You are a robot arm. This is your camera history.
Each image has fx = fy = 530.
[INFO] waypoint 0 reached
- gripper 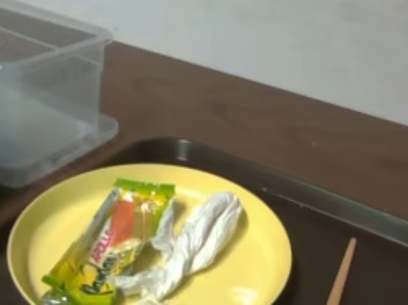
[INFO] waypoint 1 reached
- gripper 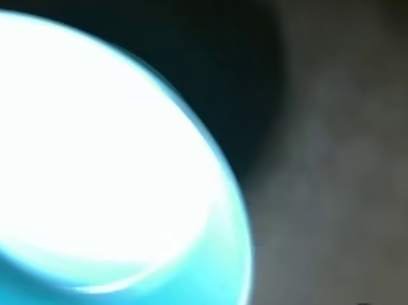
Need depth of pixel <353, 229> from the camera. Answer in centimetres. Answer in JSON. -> {"estimate_cm": 17.3}
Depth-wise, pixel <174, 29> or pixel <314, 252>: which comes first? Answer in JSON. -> {"estimate": "pixel <174, 29>"}
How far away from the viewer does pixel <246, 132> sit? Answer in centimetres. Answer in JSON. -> {"estimate_cm": 16.2}
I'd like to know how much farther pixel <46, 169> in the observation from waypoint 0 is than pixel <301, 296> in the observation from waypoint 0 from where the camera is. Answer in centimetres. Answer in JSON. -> {"estimate_cm": 9.6}
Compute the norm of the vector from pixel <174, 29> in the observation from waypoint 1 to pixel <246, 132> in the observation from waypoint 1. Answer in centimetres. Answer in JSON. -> {"estimate_cm": 3.7}
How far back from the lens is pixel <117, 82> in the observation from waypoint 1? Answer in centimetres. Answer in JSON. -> {"estimate_cm": 14.8}
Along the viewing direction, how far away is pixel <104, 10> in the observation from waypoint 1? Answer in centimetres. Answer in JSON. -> {"estimate_cm": 15.1}
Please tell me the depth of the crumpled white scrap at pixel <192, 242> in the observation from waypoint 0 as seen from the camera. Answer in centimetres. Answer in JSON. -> {"estimate_cm": 35.4}
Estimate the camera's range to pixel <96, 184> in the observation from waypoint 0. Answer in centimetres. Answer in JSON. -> {"estimate_cm": 41.2}
